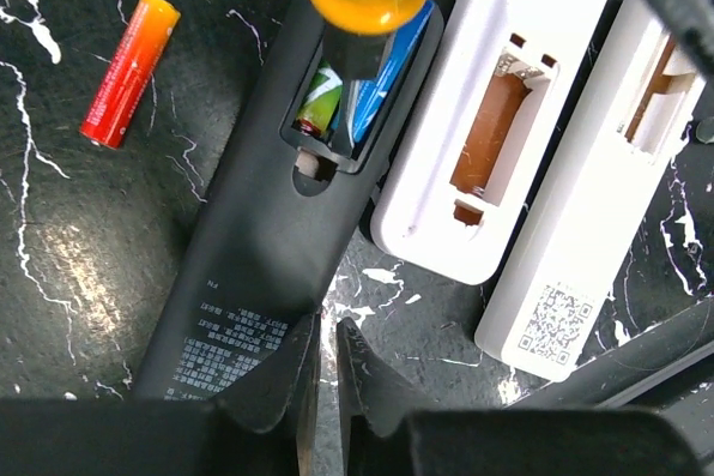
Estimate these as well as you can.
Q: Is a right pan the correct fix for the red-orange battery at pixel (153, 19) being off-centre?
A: no
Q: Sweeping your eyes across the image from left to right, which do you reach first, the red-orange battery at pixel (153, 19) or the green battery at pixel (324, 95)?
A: the red-orange battery
